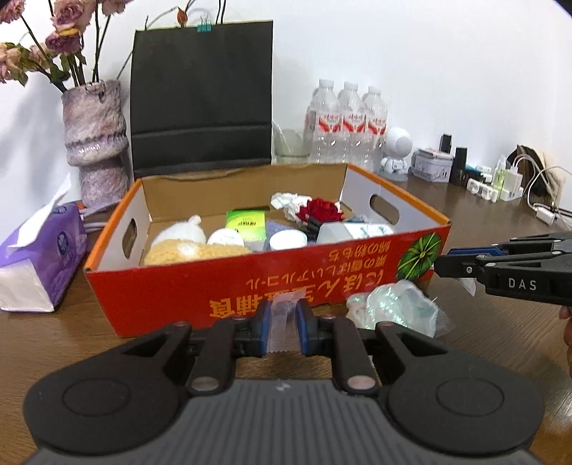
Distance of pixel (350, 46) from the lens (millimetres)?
around 506 mm

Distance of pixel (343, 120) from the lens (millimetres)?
around 546 mm

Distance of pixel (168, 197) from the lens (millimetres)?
around 362 mm

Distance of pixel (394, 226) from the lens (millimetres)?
around 328 mm

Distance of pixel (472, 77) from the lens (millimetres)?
around 604 mm

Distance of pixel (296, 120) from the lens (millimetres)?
around 577 mm

